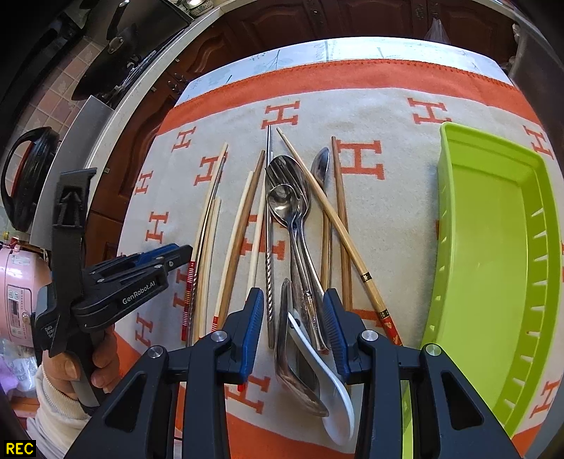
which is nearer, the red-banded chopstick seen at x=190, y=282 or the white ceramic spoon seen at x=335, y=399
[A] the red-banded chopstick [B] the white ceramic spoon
[B]

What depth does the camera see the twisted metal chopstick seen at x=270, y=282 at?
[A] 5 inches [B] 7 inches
[B]

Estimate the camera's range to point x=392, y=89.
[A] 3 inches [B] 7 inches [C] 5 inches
[B]

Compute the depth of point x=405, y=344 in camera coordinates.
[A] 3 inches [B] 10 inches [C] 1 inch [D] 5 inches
[D]

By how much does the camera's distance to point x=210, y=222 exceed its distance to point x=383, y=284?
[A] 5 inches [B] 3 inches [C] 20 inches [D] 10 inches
[B]

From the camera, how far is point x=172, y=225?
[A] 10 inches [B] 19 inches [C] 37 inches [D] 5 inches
[A]

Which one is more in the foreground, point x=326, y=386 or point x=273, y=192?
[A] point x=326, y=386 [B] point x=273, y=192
[A]

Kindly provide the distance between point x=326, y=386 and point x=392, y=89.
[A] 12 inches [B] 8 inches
[A]

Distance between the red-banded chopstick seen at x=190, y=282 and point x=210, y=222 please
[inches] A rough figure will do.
3 inches

